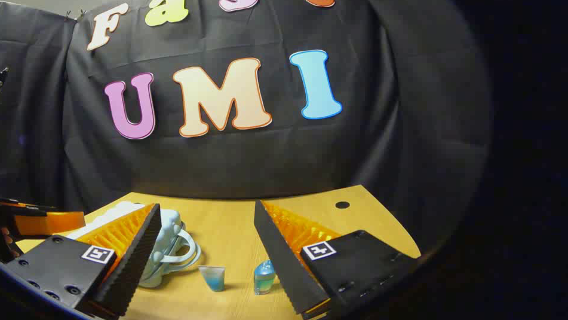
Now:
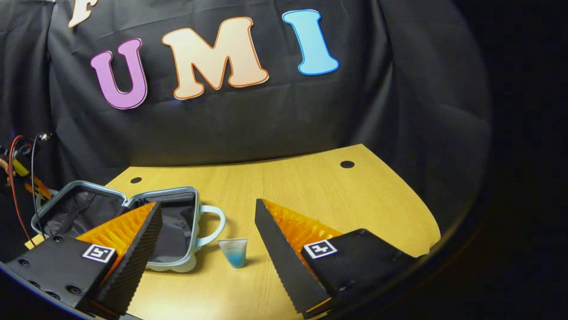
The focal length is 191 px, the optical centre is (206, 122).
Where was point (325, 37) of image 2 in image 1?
[331, 80]
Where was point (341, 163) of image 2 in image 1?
[336, 204]
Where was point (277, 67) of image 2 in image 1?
[280, 111]
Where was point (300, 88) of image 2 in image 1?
[301, 133]
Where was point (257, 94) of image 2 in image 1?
[259, 136]
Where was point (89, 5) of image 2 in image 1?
[108, 31]
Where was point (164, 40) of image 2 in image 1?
[175, 77]
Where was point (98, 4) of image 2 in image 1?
[116, 31]
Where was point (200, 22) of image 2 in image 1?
[210, 61]
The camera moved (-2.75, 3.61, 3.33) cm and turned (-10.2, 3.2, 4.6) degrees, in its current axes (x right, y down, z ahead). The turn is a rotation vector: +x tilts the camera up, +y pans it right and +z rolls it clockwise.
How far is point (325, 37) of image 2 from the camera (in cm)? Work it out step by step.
Match in image 1: (331, 80)
Lens distortion: too large to triangulate
Depth ~ 56.2 cm
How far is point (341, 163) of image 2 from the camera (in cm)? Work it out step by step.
Match in image 1: (336, 204)
Lens distortion: too large to triangulate
Depth ~ 56.9 cm
